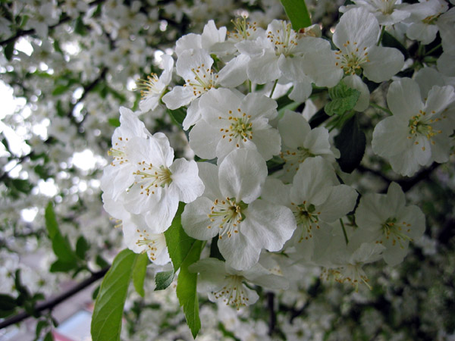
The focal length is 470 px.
distance camera the flower center at (x=347, y=275)
(in cm) Number only. -> 19.3
how far away is the small green leaflet at (x=181, y=261) from the camera in this shot
(in cm) Number only. -> 16.4
Please give distance of the point at (x=157, y=250) from the small green leaflet at (x=181, y=261). (in cm) Number only. -> 2.1
Say which is more distant from the camera: the point at (x=157, y=250) or the white petal at (x=243, y=175). -> point at (x=157, y=250)
How far away does the green leaf at (x=189, y=289) sit from the point where this was shot? (in cm) Number only. -> 17.0
Measure the straight-line distance from the white petal at (x=243, y=175) to the flower center at (x=347, y=275). (in cm) Number only. -> 7.2
What depth would a depth sensor at the camera report for the point at (x=433, y=108)? (in cm) Number only. -> 16.8
